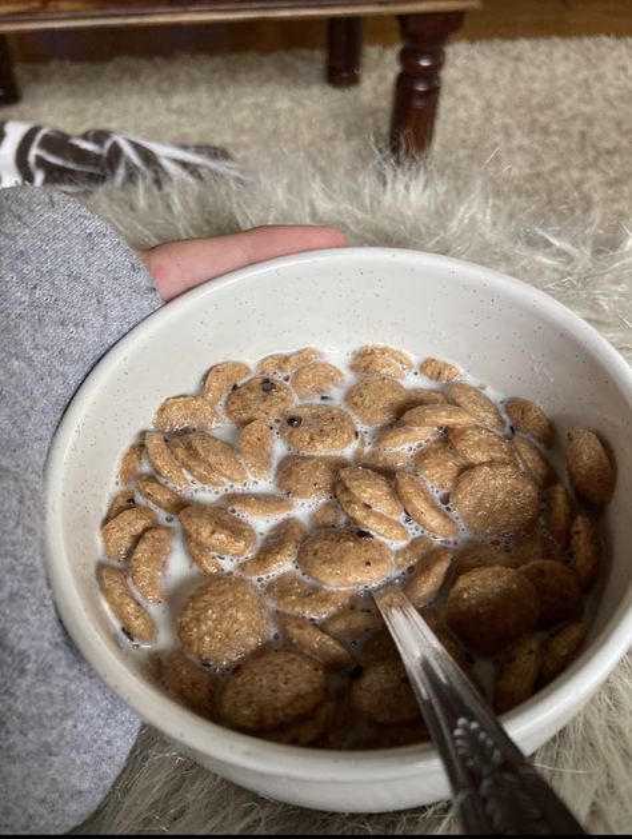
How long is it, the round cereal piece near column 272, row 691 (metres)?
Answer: That's around 0.028 m.
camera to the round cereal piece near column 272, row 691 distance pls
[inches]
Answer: About 14.7 in from the camera.
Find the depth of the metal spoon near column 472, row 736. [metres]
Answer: The depth is 0.333 m.
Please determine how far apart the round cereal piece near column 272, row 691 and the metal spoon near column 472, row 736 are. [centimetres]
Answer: 6.2 cm or so.
